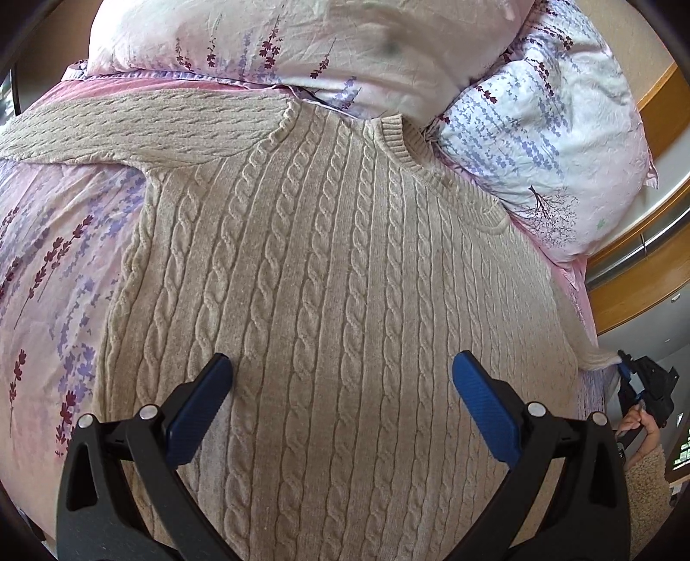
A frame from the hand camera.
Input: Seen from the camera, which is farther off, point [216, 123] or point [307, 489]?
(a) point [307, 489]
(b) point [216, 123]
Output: b
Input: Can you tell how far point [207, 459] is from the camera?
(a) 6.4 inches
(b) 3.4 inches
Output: b
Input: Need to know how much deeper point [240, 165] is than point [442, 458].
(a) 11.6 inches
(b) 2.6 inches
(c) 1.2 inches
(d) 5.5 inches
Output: c
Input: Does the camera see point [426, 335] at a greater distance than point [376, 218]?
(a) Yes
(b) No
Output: b
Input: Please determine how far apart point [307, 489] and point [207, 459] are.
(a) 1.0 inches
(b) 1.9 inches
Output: b
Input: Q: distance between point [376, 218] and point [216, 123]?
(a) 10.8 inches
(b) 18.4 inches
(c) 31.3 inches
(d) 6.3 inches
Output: d
